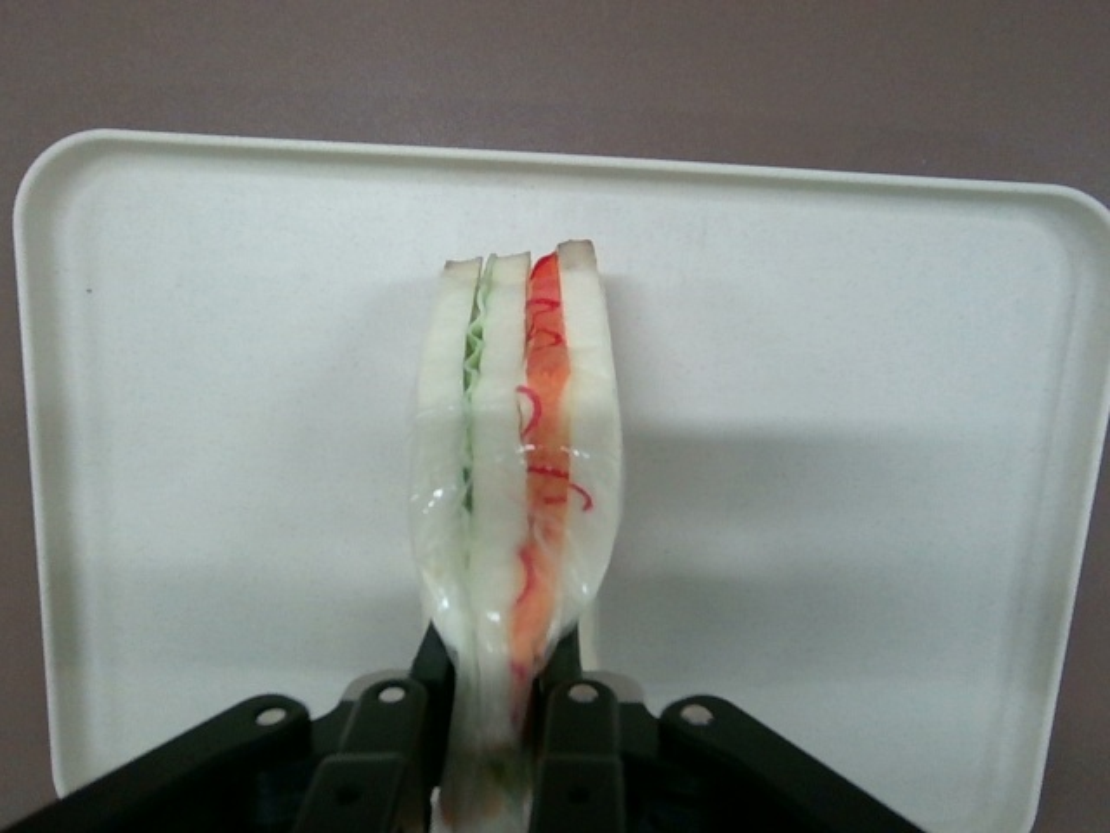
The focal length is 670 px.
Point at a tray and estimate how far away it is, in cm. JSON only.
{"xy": [868, 436], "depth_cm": 24.8}
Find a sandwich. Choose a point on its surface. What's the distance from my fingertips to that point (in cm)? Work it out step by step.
Where the fingertips would meet: pixel (509, 641), depth ≈ 16.3 cm
Sandwich: pixel (517, 471), depth ≈ 14.0 cm
Forward = object depth − fingertip depth = 14.0 − 16.3 = -2.3 cm
Right of the fingertips ≈ 0.3 cm
Down from the fingertips ≈ -4.3 cm
Straight-line distance = √(forward² + right² + down²) = √((-2.3)² + 0.3² + (-4.3)²) = 4.9 cm
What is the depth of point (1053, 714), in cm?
26.7
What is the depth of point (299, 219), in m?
0.235
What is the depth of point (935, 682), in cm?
26.3
